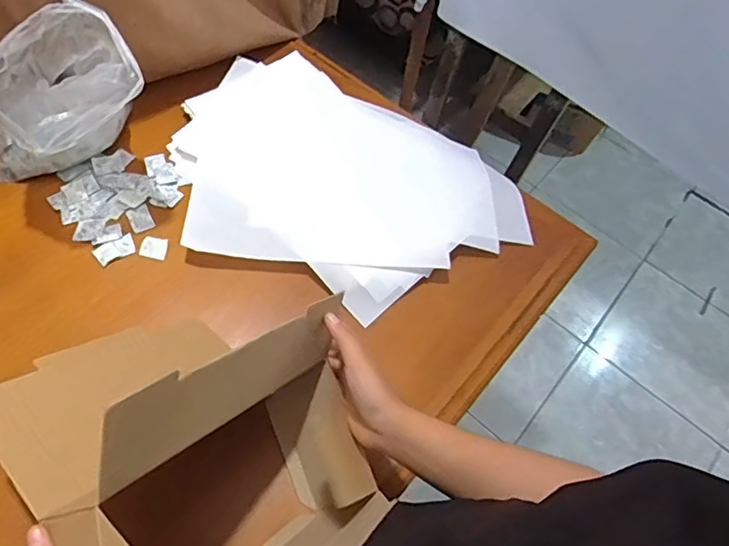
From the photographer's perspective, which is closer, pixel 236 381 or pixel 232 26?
pixel 236 381

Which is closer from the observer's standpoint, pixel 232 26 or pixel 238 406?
pixel 238 406

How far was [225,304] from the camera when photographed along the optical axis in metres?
0.64

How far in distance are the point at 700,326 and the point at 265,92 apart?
1356 mm

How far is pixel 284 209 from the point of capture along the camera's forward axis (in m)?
0.69

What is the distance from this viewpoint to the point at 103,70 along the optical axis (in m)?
0.52

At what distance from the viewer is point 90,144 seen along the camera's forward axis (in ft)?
2.28

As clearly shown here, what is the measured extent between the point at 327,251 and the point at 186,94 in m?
0.34

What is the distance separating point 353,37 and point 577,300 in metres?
1.15

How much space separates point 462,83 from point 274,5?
34.95 inches

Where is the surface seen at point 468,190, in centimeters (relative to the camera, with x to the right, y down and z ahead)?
(14.1, -11.6, 76.2)

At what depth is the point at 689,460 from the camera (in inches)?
55.71

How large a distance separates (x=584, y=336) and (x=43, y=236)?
1.35 m

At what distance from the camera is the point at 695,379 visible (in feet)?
4.90

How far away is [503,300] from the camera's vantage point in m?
0.72

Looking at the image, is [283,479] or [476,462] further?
[283,479]

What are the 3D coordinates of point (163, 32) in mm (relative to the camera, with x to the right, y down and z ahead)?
(-278, -332, 693)

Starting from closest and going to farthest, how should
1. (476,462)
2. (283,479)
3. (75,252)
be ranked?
(476,462) → (283,479) → (75,252)

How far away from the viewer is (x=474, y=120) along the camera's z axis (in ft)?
5.59

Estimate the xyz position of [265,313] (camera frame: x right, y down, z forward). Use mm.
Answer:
(-127, 51, 652)

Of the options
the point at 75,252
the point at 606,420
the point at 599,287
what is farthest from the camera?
the point at 599,287

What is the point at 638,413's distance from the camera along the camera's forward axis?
143.9 centimetres

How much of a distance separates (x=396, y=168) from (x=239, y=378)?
0.41m
